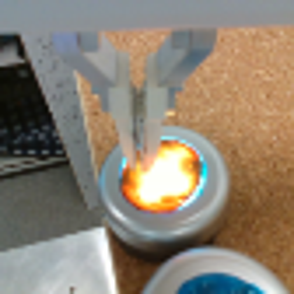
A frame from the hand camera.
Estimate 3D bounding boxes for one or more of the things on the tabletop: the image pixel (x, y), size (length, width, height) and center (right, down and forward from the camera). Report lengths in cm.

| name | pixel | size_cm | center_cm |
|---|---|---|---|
| round silver container | [197, 222] | [6.5, 5.8, 4.0] | [1.0, 2.8, 19.5] |

